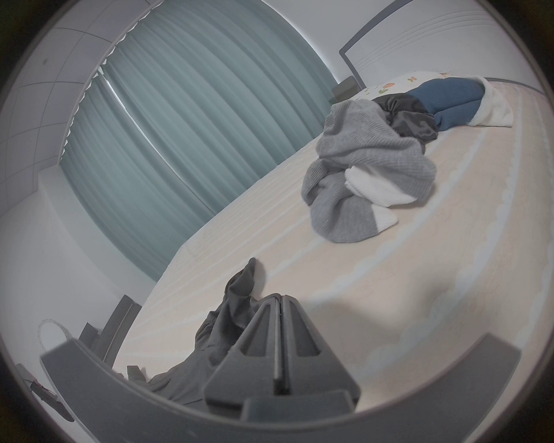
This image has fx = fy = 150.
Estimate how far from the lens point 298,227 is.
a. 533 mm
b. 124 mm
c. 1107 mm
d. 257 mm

d. 257 mm

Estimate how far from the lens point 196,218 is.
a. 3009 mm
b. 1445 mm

b. 1445 mm

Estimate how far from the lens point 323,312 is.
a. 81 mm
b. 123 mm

b. 123 mm

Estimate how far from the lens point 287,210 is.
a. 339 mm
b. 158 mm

a. 339 mm

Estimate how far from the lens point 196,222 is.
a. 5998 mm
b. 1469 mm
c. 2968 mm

b. 1469 mm

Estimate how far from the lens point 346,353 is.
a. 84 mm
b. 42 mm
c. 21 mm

a. 84 mm

